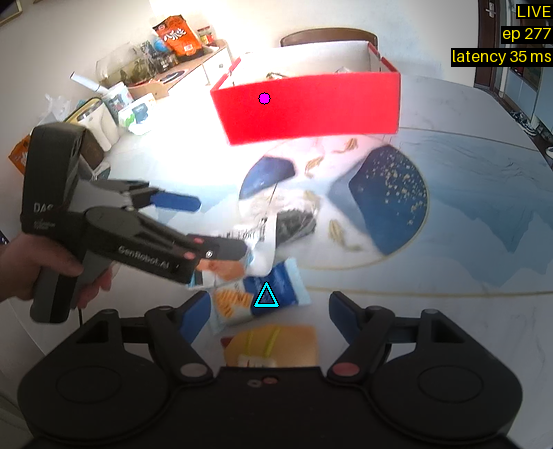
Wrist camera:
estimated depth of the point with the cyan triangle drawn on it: 9.1 inches
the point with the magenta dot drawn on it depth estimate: 13.2 inches
